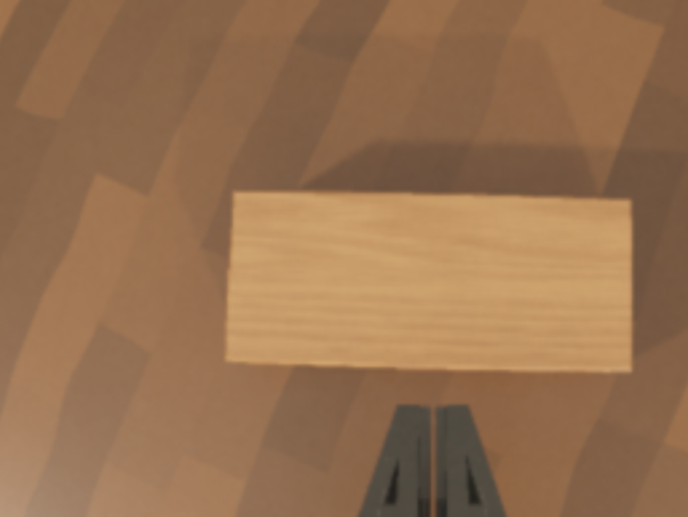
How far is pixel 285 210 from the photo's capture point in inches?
7.30

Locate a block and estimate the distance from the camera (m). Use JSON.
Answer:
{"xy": [432, 282], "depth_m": 0.178}

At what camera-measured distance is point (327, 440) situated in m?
0.201

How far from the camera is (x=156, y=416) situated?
0.208 m

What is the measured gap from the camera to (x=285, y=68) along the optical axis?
219 millimetres

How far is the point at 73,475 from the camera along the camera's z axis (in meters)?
0.209

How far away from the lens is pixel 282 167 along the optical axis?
215 millimetres

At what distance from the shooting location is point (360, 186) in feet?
0.692
